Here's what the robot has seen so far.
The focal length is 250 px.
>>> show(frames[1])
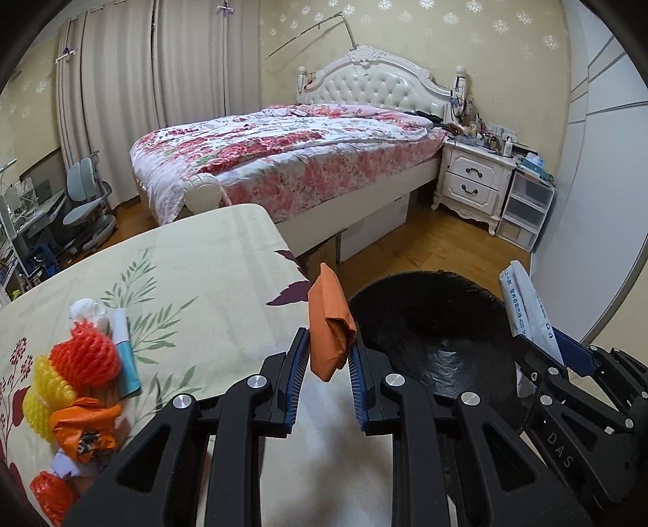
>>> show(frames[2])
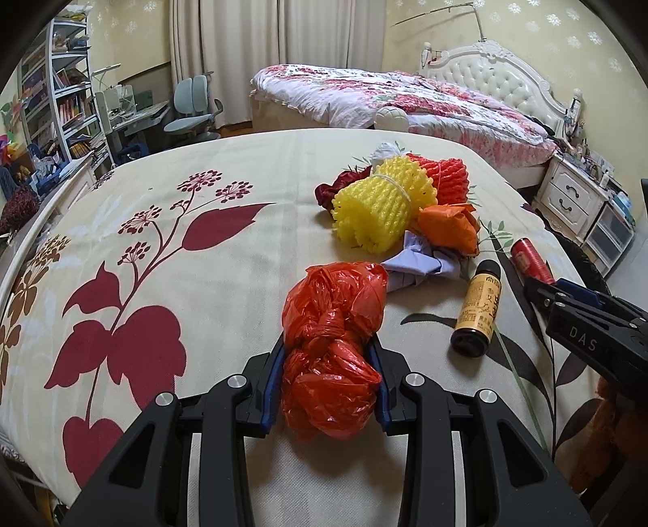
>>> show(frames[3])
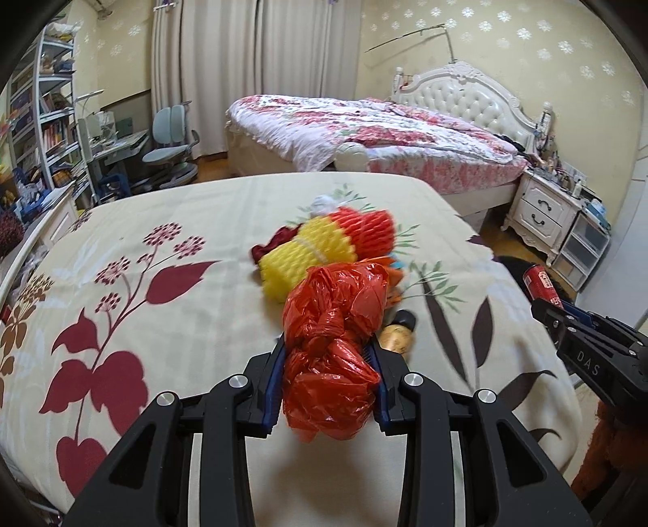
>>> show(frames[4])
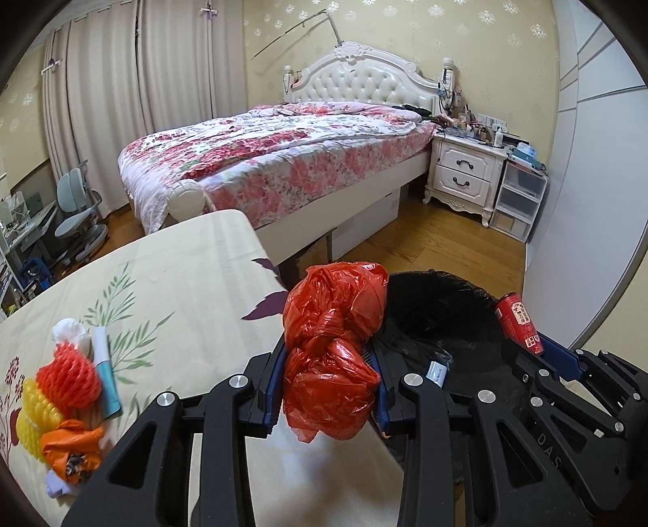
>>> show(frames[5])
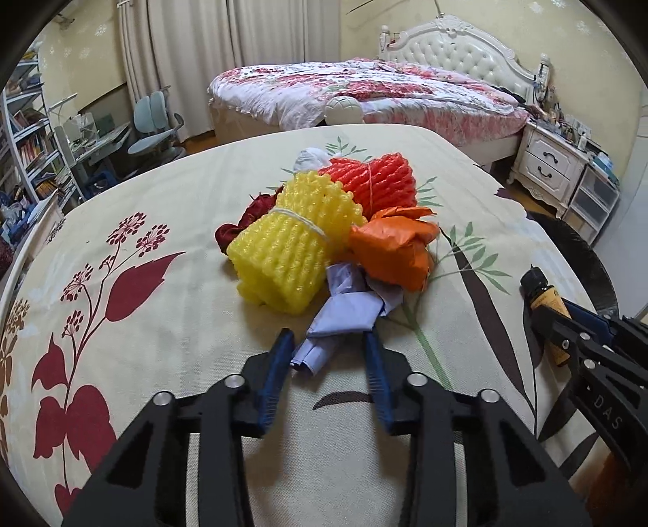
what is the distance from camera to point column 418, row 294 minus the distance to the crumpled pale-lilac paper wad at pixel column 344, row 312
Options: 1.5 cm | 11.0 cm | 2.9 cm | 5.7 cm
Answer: 2.9 cm
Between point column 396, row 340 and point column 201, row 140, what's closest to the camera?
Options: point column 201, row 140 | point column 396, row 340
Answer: point column 396, row 340
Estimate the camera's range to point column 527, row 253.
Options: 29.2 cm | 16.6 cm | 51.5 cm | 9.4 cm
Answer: 16.6 cm
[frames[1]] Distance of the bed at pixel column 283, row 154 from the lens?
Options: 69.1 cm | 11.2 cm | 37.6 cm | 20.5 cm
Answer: 69.1 cm
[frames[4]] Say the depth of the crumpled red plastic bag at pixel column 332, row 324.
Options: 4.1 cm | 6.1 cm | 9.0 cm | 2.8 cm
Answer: 9.0 cm
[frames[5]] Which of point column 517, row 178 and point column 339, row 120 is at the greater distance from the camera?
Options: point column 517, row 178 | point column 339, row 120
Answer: point column 517, row 178
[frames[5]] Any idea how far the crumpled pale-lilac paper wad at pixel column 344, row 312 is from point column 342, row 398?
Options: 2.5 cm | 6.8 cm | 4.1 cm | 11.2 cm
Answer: 4.1 cm
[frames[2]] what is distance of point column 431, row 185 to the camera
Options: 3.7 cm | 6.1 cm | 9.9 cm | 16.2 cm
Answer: 16.2 cm
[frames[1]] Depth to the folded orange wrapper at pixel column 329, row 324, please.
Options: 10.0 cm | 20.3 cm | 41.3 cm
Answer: 10.0 cm
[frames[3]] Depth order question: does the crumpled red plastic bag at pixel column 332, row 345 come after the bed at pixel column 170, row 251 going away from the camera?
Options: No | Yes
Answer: No
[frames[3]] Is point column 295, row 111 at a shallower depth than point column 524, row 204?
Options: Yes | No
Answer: Yes
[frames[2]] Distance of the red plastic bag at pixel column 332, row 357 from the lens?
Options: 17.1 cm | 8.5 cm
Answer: 8.5 cm
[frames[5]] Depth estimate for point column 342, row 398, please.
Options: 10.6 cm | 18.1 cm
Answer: 10.6 cm
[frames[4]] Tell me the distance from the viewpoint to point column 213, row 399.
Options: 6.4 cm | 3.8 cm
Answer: 6.4 cm
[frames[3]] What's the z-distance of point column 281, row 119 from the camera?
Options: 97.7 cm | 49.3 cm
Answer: 97.7 cm
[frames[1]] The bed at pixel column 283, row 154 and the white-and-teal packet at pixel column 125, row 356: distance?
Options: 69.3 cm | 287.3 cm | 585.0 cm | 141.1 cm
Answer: 69.3 cm
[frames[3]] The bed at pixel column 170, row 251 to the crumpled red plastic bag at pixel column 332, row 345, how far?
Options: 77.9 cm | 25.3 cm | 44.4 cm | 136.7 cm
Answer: 25.3 cm
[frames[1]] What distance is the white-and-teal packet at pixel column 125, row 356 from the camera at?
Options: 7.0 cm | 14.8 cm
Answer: 14.8 cm
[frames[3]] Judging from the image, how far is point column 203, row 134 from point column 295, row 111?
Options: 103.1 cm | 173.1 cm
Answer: 173.1 cm
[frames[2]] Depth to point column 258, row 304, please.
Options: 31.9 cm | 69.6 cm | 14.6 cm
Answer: 14.6 cm
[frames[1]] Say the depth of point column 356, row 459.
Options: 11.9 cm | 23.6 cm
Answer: 11.9 cm
